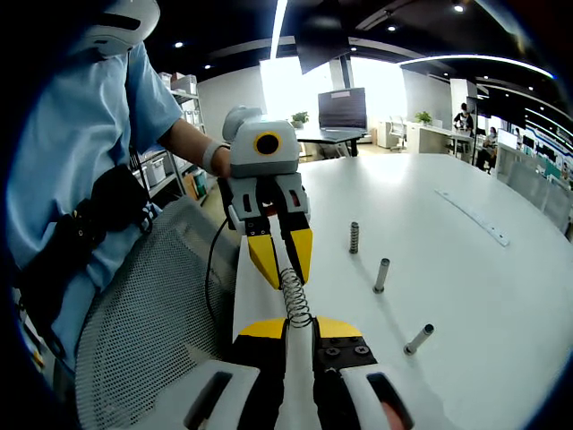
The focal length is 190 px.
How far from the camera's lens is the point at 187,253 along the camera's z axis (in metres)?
0.282

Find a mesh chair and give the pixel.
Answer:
(144,332)

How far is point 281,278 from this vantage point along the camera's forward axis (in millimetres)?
154

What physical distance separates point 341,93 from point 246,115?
913 millimetres

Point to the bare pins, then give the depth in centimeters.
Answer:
(382, 275), 22.6 centimeters

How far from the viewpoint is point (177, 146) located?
0.289m

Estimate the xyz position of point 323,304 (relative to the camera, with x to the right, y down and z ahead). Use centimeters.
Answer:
(4.0, 10.4, 24.6)

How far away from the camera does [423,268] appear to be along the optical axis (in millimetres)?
260

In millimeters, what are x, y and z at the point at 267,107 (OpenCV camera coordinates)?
(-600, -2668, 3522)

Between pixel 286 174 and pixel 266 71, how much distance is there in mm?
4463

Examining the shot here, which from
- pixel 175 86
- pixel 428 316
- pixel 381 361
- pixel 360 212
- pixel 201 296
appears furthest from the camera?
pixel 175 86

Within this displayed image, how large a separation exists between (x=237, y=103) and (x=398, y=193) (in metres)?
4.241

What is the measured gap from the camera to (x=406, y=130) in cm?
318.4

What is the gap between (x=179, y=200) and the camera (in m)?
0.296

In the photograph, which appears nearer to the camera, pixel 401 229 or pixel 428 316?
pixel 428 316

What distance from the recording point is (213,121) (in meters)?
3.522

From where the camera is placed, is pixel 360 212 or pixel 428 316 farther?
pixel 360 212

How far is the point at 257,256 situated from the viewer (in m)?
0.154

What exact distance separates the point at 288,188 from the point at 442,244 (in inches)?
12.59
